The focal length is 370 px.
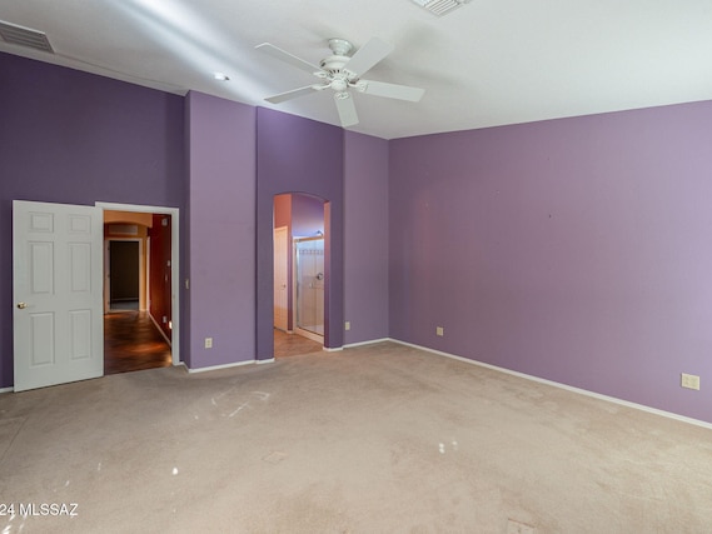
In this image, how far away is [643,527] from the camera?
1864mm

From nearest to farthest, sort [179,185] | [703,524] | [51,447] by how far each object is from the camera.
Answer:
[703,524], [51,447], [179,185]

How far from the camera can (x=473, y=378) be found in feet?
13.7

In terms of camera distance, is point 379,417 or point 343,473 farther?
point 379,417

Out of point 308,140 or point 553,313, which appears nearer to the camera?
point 553,313

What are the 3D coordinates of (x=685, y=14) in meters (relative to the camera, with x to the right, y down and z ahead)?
(2.01, -1.54, 2.17)

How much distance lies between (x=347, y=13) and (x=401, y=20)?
377 millimetres

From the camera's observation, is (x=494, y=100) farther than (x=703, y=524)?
Yes

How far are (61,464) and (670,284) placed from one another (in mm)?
4935

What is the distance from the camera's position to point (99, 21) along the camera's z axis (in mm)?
2938

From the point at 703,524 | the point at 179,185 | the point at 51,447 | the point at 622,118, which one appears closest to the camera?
the point at 703,524

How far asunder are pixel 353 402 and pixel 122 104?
4.12m

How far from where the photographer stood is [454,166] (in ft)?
16.1

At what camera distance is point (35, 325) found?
12.5 feet

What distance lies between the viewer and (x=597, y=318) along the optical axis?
144 inches

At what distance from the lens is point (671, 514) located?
1955 mm

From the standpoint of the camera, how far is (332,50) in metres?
3.00

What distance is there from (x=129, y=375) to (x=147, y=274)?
587 cm

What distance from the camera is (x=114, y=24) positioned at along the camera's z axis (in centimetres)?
296

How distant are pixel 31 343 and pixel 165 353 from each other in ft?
5.66

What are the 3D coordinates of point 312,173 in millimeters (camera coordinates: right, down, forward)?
(-599, -1308, 5175)

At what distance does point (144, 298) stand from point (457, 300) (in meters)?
8.33

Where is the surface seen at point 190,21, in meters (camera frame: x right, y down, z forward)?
(-1.23, -1.84, 2.82)
